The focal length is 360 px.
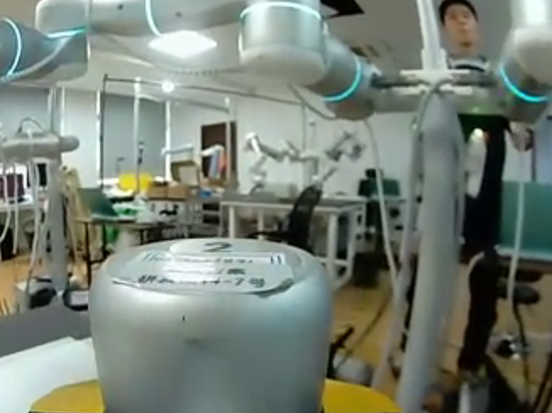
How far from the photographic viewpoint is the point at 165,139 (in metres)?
5.020

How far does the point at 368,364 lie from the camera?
1174 millimetres

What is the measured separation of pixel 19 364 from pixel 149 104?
4.998 meters

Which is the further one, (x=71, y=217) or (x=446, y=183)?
(x=71, y=217)

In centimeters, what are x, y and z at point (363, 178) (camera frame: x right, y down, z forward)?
(123.9, -40.0, 497.9)

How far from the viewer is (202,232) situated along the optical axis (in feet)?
14.729

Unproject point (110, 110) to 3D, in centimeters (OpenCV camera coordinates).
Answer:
(-218.1, -133.4, 436.4)

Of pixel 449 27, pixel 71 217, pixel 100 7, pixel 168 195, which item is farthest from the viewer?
pixel 168 195

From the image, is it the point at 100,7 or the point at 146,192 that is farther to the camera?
the point at 146,192

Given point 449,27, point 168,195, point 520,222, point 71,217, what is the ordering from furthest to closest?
point 168,195 > point 71,217 > point 449,27 > point 520,222

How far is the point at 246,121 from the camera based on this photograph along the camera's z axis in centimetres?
499.8

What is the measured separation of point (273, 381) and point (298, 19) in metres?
0.509

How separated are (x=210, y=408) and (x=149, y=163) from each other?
5112 millimetres

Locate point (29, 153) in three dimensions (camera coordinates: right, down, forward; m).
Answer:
(-1.225, -0.295, 1.490)

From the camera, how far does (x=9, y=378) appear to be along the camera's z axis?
280 millimetres

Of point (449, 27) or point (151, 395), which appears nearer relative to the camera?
point (151, 395)

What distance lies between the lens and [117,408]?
0.196ft

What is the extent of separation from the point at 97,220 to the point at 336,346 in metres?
1.607

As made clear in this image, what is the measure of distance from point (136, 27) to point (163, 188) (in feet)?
12.576

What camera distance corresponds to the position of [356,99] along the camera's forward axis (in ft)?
2.385

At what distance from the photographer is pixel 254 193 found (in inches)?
144.42

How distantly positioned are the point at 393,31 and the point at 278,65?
11.956 ft

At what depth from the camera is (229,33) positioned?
3611 millimetres
